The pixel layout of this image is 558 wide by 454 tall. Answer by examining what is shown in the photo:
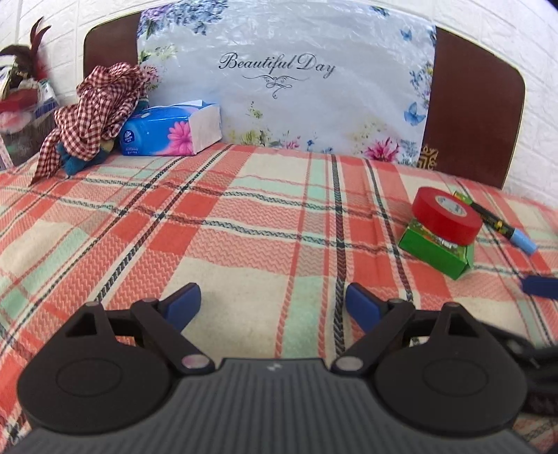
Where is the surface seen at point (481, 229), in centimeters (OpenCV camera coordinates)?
(24.7, 0.5, 23.2)

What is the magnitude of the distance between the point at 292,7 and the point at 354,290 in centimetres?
37.9

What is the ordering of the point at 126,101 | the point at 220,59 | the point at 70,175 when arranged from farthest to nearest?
1. the point at 220,59
2. the point at 126,101
3. the point at 70,175

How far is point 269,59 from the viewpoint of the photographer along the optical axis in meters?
0.326

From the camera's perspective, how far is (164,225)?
8.05 inches

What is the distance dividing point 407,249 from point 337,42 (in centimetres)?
30.0

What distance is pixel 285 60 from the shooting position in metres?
0.324

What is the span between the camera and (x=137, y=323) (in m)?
0.077

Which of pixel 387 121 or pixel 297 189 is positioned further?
pixel 387 121

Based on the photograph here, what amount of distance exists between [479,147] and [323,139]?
284mm

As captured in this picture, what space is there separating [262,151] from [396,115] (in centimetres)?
21.4

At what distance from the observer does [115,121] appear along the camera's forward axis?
0.299 metres

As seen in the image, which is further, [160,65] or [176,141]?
[160,65]

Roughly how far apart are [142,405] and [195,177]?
0.839 ft

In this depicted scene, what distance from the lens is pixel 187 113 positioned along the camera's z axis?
0.306 m

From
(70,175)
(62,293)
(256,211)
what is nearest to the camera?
(62,293)

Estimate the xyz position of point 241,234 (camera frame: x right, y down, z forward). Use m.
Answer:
(-0.024, 0.007, 0.202)

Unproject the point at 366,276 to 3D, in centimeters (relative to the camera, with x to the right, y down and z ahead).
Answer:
(6.5, 3.5, 17.0)

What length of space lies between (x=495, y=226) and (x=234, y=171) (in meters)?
0.326

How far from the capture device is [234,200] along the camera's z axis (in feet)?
0.785

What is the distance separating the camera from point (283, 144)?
15.71 inches

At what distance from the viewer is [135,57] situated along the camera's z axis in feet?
1.109

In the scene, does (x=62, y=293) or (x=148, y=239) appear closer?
(x=62, y=293)
